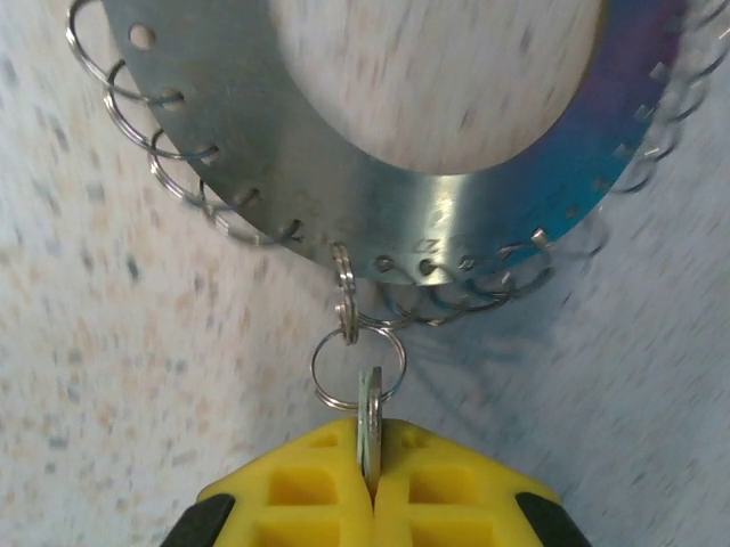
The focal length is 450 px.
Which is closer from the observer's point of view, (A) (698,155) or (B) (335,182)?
(B) (335,182)

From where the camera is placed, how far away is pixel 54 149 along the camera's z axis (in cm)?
8.8

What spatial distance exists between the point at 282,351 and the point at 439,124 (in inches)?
2.79

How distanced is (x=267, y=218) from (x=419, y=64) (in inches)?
2.02

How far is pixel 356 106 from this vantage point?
0.342 ft

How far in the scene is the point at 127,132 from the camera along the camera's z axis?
0.091 meters

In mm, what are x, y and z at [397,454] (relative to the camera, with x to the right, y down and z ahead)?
(5, 30, 75)

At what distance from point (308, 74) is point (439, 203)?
44 millimetres

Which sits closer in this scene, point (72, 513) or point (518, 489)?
point (518, 489)

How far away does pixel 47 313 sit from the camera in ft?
0.317

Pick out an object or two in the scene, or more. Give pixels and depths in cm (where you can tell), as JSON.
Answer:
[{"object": "plain grey metal key", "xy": [372, 416], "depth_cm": 7.6}, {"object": "flat grey-green metal keyring", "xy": [343, 149]}]

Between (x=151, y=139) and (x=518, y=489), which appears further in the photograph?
(x=151, y=139)

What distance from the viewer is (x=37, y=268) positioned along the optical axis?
3.67 inches

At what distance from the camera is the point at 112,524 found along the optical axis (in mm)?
117

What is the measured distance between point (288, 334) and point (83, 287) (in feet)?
0.156

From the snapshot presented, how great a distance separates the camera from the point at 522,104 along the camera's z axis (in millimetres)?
117

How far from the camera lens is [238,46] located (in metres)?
0.090

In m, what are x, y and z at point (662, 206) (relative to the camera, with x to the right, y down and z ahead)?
(0.096, -0.023, 0.144)
